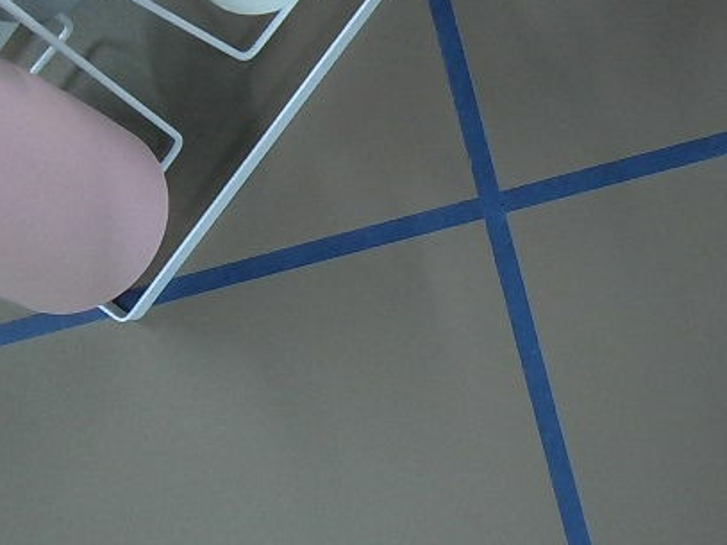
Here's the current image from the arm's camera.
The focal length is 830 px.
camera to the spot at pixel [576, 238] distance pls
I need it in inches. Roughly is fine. 14 inches
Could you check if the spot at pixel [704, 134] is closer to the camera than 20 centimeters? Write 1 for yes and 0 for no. 0
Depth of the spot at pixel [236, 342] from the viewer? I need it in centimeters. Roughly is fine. 39 centimeters
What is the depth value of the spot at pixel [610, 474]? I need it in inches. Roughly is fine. 14 inches
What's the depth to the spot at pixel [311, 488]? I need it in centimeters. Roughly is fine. 38 centimeters
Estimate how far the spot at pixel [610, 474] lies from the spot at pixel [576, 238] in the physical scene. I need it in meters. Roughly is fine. 0.11 meters
